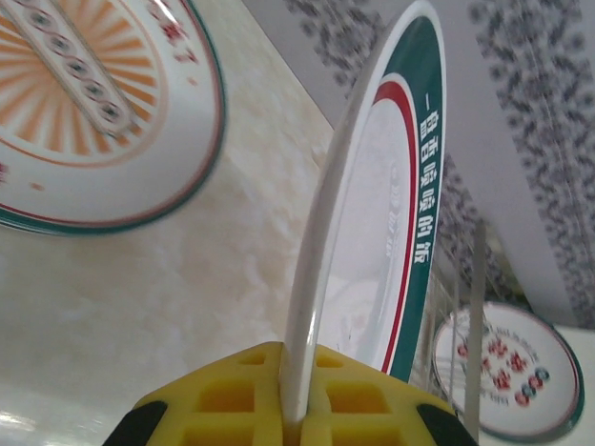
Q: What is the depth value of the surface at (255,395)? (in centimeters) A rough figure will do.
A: about 7 cm
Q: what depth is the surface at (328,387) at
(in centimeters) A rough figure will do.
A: about 7 cm
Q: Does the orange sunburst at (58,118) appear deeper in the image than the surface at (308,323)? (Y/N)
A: Y
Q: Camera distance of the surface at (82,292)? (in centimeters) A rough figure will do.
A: about 21 cm
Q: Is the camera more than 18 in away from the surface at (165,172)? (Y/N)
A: N
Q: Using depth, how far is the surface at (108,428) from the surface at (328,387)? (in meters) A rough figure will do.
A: about 0.20 m
